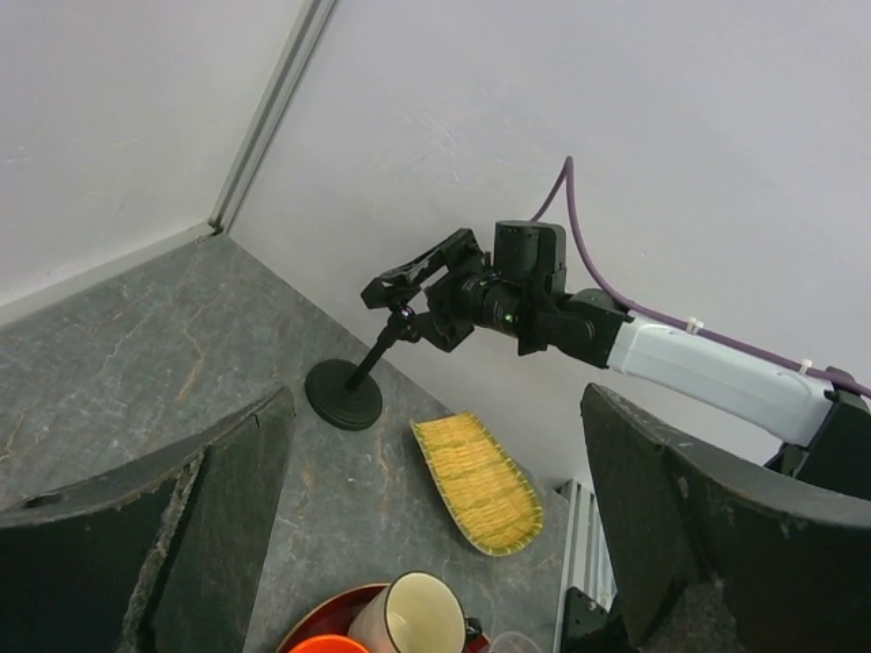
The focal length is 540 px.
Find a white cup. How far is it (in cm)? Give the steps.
Pixel: (415, 615)
Opposite edges: (361, 612), (463, 612)
Apparent size = 463 - 361 = 102 px
Actual size ≈ 9.6 cm
Depth = focal length · actual size / apparent size = 540 · 9.6 / 102 = 50.8 cm
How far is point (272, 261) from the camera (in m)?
0.880
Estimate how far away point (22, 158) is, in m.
0.462
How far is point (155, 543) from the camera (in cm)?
7.7
